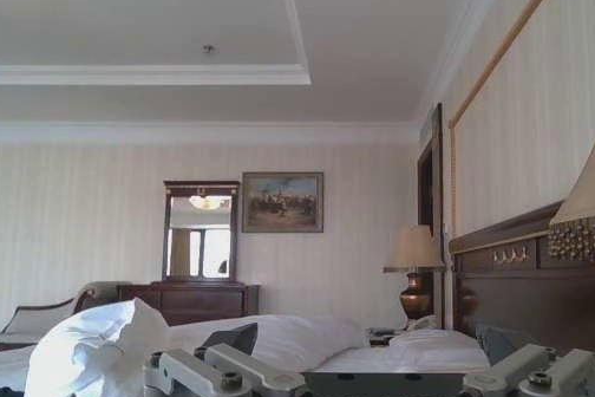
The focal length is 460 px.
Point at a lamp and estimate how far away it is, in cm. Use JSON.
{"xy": [416, 253], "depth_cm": 310.1}
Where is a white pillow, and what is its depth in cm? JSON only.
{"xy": [87, 342], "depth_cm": 93.4}
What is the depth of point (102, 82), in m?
3.661
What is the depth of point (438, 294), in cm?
338.1
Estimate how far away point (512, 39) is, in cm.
191.3
